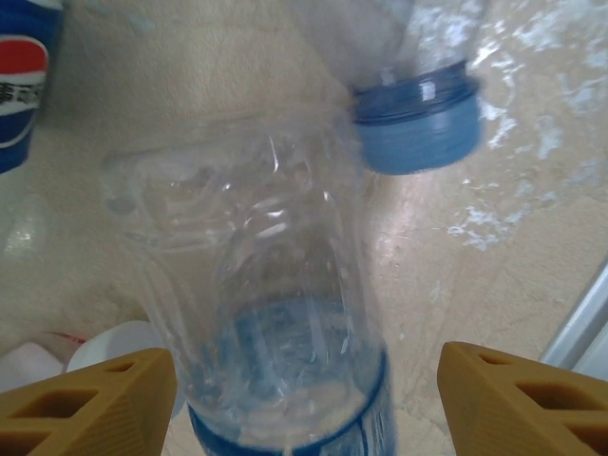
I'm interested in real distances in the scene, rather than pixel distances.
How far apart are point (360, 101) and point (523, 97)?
5.6 centimetres

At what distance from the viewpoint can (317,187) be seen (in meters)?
0.124

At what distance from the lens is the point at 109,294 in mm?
142

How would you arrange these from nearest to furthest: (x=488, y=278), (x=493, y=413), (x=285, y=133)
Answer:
1. (x=493, y=413)
2. (x=285, y=133)
3. (x=488, y=278)

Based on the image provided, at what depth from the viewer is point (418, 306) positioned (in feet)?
0.491

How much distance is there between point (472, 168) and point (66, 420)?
127 mm

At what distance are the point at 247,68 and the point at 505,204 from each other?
100mm

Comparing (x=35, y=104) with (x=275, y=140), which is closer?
(x=35, y=104)

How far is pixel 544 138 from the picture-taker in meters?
0.121

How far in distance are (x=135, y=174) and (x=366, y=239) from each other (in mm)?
83

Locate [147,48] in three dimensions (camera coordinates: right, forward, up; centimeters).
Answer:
(-4.4, 10.5, 5.0)

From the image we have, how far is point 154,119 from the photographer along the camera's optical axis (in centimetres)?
11.5

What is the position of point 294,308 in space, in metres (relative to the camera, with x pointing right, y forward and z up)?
(-0.002, 0.140, -0.031)

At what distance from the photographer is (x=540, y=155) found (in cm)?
12.4

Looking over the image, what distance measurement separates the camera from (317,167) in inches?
4.79

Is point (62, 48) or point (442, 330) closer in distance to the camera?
point (62, 48)

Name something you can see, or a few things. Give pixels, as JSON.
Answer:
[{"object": "blue band", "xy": [286, 314]}]

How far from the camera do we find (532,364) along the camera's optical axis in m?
0.076
